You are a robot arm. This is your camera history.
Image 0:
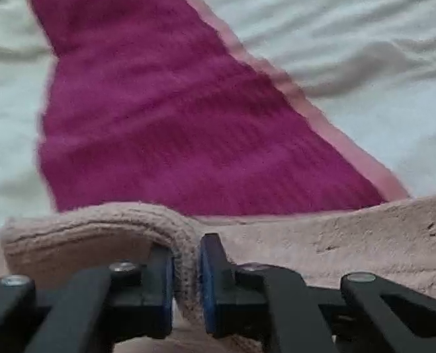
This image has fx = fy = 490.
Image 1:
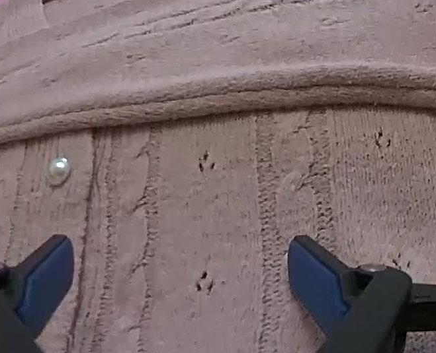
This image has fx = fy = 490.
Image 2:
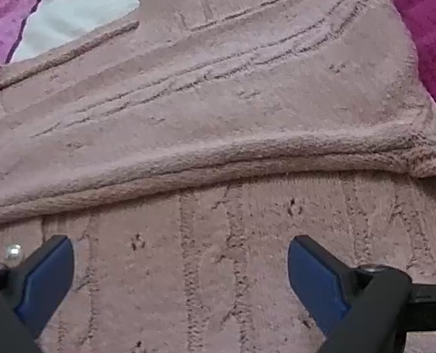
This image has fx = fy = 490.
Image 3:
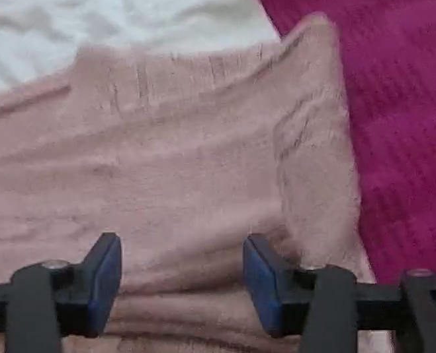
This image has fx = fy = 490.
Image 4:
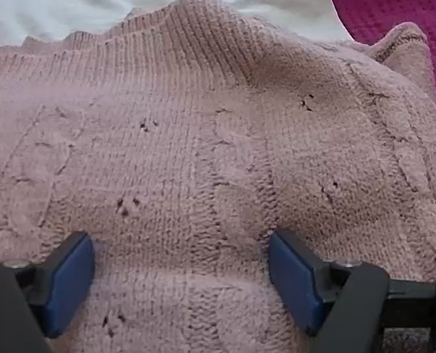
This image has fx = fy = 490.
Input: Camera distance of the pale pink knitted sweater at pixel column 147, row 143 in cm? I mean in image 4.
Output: 19.2 centimeters or so.
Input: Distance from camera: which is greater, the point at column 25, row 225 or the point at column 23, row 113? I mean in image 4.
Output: The point at column 23, row 113 is deeper.
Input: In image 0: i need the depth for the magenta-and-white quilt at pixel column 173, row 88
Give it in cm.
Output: Roughly 37.7 centimeters from the viewpoint.
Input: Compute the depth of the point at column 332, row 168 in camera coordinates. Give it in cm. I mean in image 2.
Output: It's roughly 19.9 centimeters from the lens.
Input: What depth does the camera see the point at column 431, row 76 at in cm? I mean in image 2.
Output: Looks like 21.6 centimeters.
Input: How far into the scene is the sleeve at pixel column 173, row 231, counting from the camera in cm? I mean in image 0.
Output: Somewhere near 13.2 centimeters.
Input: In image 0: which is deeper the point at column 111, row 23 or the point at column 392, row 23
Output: The point at column 111, row 23, by depth.
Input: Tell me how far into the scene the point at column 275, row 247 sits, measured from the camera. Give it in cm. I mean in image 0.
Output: Maybe 23.1 centimeters.
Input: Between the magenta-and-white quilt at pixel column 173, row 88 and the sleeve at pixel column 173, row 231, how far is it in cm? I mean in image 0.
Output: My estimate is 25.9 centimeters.
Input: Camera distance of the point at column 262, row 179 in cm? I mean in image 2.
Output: Depth: 21.3 centimeters.
